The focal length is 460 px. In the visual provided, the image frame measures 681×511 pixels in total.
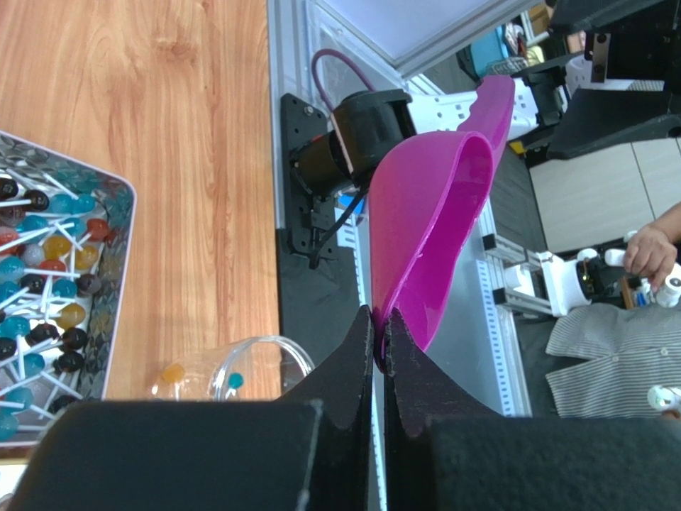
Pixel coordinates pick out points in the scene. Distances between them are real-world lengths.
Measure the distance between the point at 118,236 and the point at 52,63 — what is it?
152mm

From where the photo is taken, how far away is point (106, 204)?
14.05 inches

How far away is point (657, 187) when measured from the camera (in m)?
3.304

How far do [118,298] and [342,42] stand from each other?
54.3cm

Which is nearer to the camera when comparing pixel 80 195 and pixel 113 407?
pixel 113 407

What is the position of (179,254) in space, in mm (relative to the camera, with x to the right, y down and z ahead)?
(-135, -1, 403)

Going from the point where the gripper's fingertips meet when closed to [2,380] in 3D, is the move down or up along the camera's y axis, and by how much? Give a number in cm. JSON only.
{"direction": "down", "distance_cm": 5.2}

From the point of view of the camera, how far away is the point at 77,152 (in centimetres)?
36.5

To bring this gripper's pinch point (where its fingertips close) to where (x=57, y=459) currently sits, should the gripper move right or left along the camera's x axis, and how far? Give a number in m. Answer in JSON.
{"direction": "left", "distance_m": 0.032}

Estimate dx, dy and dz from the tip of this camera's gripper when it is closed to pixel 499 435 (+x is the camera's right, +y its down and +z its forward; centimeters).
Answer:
(-0.2, -0.8, -11.7)

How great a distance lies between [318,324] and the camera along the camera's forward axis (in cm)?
49.2

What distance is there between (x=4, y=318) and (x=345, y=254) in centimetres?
34.0

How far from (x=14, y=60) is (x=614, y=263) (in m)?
1.042

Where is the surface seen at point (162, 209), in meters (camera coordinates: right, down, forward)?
(-0.149, -0.039, 0.403)

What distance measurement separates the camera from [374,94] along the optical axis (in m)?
0.439

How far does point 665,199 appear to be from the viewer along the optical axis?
325.1 cm

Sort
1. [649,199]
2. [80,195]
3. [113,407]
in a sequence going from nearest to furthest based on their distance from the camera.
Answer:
[113,407] < [80,195] < [649,199]

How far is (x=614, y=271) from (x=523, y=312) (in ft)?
0.856

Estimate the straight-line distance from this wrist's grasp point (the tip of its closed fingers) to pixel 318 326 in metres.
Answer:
0.349

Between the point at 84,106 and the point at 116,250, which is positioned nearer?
the point at 116,250

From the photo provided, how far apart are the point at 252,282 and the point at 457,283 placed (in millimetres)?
415

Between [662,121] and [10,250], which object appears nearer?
[662,121]

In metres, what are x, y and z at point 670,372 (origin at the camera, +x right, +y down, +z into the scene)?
(0.647, 0.230, 0.839)

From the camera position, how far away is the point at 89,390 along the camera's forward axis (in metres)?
0.303

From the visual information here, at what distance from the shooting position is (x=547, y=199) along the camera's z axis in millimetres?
3899

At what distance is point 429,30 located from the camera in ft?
2.458

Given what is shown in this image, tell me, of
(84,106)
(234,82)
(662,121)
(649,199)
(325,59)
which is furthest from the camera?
(649,199)
